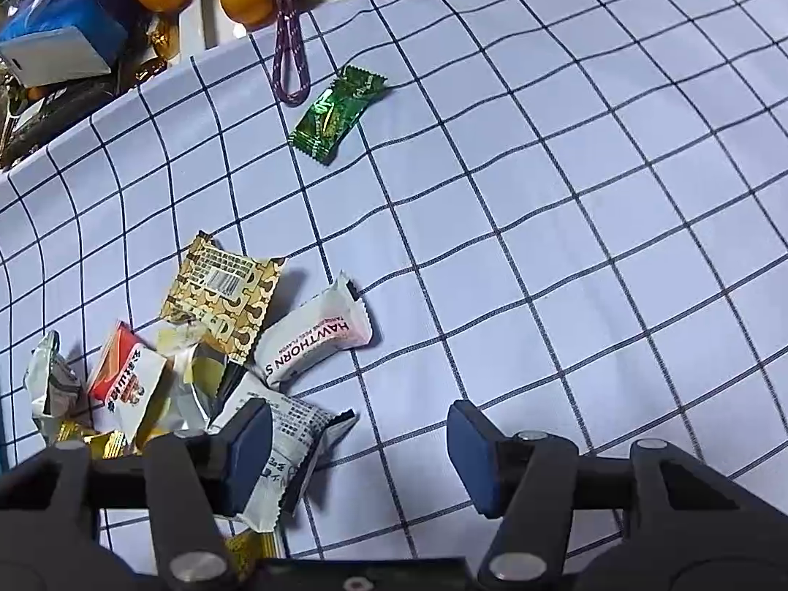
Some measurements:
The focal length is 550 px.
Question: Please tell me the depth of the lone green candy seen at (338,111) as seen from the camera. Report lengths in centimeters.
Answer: Approximately 28.1 centimeters

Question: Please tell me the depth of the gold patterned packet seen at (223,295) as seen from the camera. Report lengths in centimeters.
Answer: Approximately 25.2 centimeters

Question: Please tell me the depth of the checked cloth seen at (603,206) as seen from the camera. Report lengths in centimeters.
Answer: Approximately 22.7 centimeters

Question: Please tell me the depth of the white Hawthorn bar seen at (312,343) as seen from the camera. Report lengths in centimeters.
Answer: Approximately 23.5 centimeters

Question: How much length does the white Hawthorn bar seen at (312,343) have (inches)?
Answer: Approximately 2.3 inches

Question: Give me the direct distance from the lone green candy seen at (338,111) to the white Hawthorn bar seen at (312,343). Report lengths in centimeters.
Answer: Approximately 12.6 centimeters

